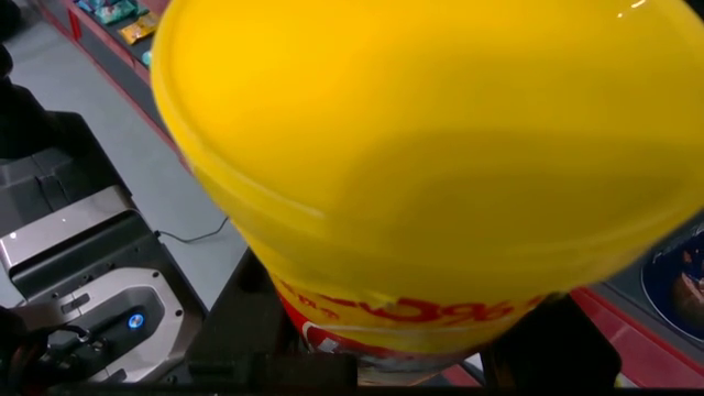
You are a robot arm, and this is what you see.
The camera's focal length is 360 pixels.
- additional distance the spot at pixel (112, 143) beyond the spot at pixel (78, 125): 1074 mm.
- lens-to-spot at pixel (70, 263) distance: 429 mm.
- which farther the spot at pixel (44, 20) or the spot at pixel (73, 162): The spot at pixel (44, 20).
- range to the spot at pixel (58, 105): 1752 mm.
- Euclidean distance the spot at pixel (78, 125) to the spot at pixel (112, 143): 1266 mm.
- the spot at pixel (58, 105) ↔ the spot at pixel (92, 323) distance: 1862 mm.
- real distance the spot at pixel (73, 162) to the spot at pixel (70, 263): 153 mm.
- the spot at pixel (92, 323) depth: 395 mm.
